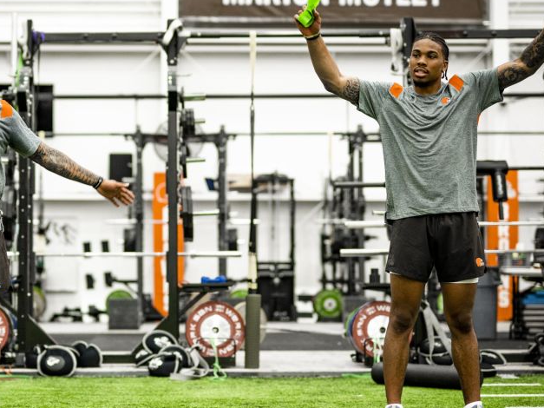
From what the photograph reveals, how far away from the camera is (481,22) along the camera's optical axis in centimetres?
1348

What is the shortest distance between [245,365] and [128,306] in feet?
14.1

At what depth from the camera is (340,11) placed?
1332cm

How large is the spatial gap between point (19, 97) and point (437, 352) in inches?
115

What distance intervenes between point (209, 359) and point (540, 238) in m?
4.31

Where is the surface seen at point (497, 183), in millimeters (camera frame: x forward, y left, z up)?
(7313, -1528, 139)

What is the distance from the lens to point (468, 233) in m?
3.53

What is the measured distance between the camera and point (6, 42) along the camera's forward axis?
13.1 m

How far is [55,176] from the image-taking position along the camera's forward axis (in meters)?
13.2

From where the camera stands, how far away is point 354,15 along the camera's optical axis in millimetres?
13305

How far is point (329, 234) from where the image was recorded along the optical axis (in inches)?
491

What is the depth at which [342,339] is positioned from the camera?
29.0 feet

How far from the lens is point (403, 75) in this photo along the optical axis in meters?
6.26

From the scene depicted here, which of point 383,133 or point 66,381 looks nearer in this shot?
point 383,133

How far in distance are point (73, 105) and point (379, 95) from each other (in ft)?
33.6

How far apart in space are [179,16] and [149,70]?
2.90ft

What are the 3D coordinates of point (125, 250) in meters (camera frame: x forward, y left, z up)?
(10.84, 1.51, -0.48)

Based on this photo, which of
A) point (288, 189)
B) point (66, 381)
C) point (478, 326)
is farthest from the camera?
point (288, 189)

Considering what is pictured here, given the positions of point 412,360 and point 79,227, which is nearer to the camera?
point 412,360

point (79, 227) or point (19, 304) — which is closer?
point (19, 304)

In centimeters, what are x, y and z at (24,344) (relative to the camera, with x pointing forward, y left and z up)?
(629, 149, -84)

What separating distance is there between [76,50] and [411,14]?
428 centimetres

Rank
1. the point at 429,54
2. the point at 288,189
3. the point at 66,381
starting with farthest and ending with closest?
the point at 288,189 → the point at 66,381 → the point at 429,54
